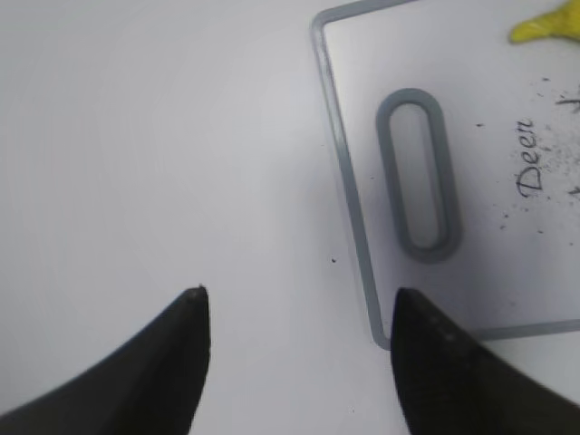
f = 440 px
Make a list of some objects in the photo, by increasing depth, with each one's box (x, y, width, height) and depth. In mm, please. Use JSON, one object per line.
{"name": "yellow banana", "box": [510, 0, 70, 44], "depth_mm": 242}
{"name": "white cutting board", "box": [314, 0, 266, 338], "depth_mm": 285}

